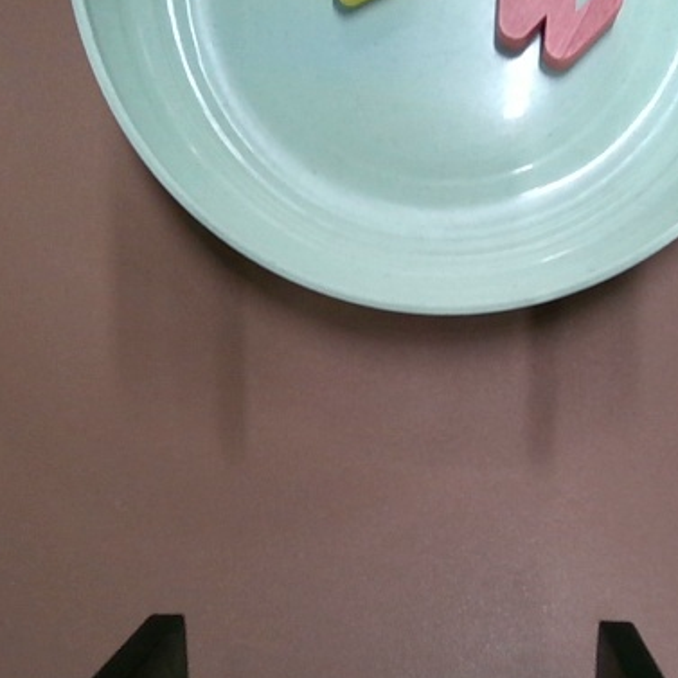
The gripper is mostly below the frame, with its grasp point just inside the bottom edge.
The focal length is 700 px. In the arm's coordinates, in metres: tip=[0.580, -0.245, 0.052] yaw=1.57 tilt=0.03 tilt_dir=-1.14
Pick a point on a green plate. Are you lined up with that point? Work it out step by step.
Green plate: at (450, 166)
Where the gripper would land: (409, 566)
Error right in the picture ≈ 0.015 m
Error up in the picture ≈ 0.123 m
Picture right, in the arm's axes = (cos(yaw), sin(yaw)) = (cos(1.57), sin(1.57)) = (0.001, 1.000)
Picture up, in the arm's axes = (-sin(yaw), cos(yaw)) = (-1.000, 0.001)
Move = error right * picture right + error up * picture up = 0.015 * (0.001, 1.000) + 0.123 * (-1.000, 0.001) = (-0.123, 0.015) m
Goal = tip + move = (0.580, -0.245) + (-0.123, 0.015) = (0.457, -0.230) m
Distance to move = sqrt((-0.123)^2 + 0.015^2) = 0.124 m
Lined up (within 0.02 m)? 0.124 >= 0.02, so no
